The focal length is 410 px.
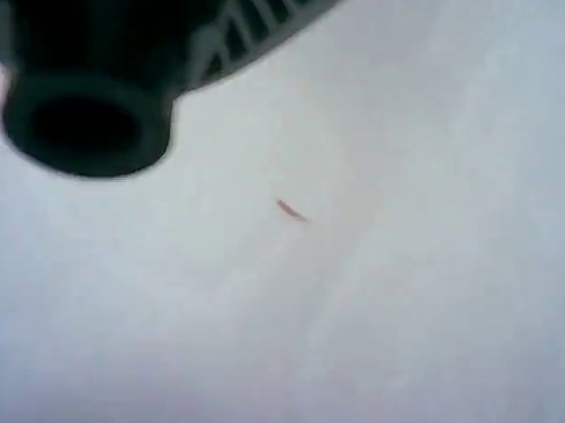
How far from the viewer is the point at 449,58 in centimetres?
18.1

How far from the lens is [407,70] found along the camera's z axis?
0.183m

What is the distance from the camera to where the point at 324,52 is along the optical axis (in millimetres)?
180

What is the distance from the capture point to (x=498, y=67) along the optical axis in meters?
0.182

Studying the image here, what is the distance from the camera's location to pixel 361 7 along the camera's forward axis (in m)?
0.174

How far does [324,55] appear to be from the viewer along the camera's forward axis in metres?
0.181

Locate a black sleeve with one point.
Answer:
[82, 129]

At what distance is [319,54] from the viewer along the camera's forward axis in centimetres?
18.1
